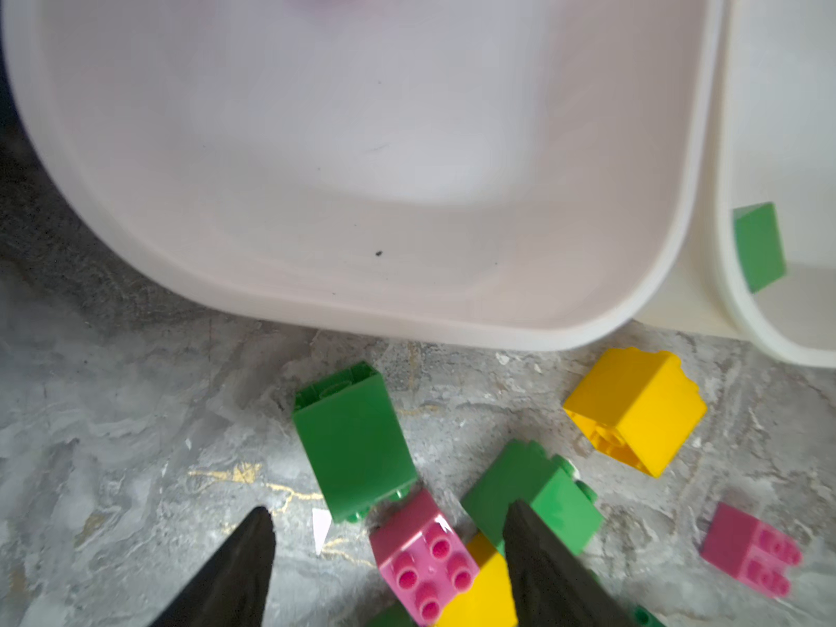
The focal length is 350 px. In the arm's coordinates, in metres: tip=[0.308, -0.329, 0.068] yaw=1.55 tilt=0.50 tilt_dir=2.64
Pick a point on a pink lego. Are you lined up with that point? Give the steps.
Pink lego: at (421, 564)
Going straight down, the gripper lands at: (366, 483)
Offset right in the image ≈ 0.024 m
Offset up in the image ≈ -0.039 m
Image right, in the arm's axes = (cos(yaw), sin(yaw)) = (cos(1.55), sin(1.55)) = (0.021, 1.000)
Image up, in the arm's axes = (-sin(yaw), cos(yaw)) = (-1.000, 0.021)
Move = offset right × image right + offset up × image up = 0.024 × (0.021, 1.000) + (-0.039) × (-1.000, 0.021) = (0.040, 0.023) m
Target = tip + move = (0.308, -0.329) + (0.040, 0.023) = (0.348, -0.306) m
Distance to move = √(0.040² + 0.023²) = 0.046 m
Lined up (within 0.02 m)? 0.046 ≥ 0.02, so no
